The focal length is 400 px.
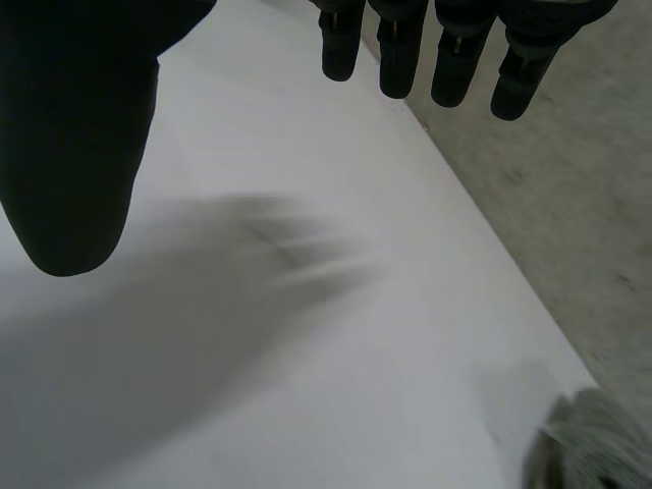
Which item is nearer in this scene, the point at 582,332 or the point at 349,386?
the point at 349,386

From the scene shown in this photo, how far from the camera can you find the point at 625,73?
0.530 meters

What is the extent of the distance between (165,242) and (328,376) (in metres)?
0.106

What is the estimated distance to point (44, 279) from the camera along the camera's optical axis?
141 millimetres

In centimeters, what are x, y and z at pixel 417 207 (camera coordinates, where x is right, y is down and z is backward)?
(10.3, -3.7, -43.9)

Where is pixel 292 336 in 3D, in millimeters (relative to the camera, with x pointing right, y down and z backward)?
(-15, 50, -209)

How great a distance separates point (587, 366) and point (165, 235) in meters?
0.638

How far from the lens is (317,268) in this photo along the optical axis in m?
0.254

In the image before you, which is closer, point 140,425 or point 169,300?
point 140,425

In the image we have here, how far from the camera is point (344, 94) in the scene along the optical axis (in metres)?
0.477

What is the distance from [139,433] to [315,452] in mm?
79

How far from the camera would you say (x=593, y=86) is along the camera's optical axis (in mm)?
551

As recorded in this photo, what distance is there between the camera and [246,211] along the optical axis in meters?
0.237

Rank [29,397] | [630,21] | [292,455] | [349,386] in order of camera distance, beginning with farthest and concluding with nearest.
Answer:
[630,21] > [349,386] > [292,455] > [29,397]

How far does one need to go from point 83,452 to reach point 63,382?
23 mm

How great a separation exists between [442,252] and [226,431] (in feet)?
1.034

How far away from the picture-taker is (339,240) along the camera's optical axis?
0.290 meters

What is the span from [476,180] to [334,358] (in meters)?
0.524

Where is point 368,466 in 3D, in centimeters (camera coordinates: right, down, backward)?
(2.2, 11.0, -19.6)

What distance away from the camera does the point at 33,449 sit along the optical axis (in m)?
0.115

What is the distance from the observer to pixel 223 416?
15.9cm

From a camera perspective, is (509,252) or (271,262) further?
(509,252)

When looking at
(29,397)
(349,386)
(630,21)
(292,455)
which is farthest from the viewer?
(630,21)
